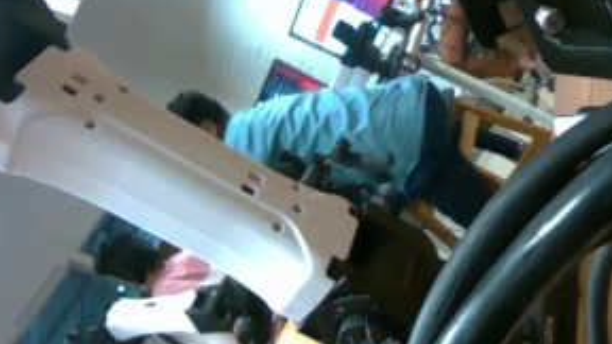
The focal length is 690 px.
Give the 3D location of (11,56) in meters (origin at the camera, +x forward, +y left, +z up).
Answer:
(0.381, 0.144, 0.059)

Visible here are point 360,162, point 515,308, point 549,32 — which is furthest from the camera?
point 360,162

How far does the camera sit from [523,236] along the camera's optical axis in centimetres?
7.0

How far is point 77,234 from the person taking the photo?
4573mm

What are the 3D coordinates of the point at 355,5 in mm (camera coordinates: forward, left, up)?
(2575, -192, 623)

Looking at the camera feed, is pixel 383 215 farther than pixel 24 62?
Yes

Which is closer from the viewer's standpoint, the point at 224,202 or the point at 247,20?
the point at 224,202

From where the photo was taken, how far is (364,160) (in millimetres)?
1672

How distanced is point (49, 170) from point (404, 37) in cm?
208.2

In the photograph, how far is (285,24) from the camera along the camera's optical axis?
2.953 meters

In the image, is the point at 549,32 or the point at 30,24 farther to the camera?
the point at 30,24

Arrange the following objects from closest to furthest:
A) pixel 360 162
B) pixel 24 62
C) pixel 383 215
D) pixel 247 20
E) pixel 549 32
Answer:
pixel 549 32 < pixel 24 62 < pixel 383 215 < pixel 360 162 < pixel 247 20

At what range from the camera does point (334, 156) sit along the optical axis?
5.536 ft

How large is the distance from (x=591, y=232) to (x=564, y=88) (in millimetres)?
643

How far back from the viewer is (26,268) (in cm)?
432.9

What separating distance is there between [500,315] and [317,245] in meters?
0.320

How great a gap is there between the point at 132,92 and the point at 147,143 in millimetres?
34

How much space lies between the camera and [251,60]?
340.9 centimetres

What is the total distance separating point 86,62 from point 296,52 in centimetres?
238.5

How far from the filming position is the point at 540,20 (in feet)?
0.521

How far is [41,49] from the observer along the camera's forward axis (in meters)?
0.394

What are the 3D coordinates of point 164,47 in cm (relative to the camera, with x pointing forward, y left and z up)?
(352.1, 65.8, 60.5)
